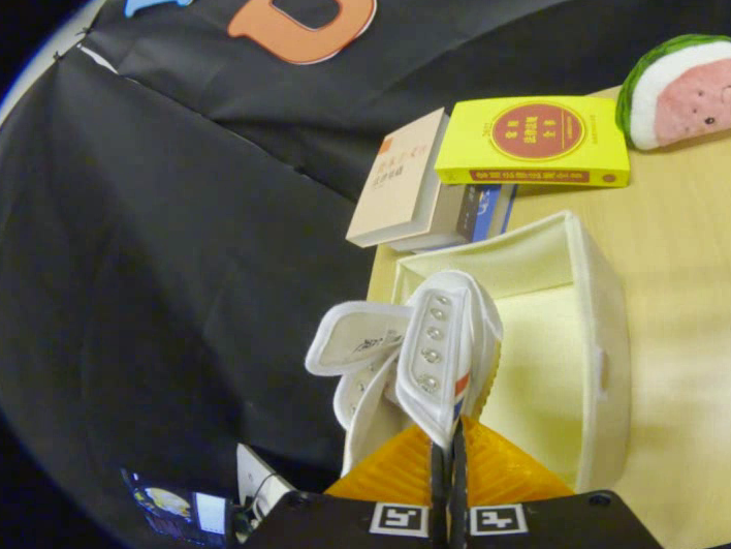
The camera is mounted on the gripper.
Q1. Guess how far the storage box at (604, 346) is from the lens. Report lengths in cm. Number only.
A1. 17.6

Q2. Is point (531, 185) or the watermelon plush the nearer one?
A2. watermelon plush

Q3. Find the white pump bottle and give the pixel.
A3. White pump bottle not visible

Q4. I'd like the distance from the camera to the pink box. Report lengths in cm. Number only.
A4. Not in this picture

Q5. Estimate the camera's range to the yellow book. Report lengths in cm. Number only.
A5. 37.1

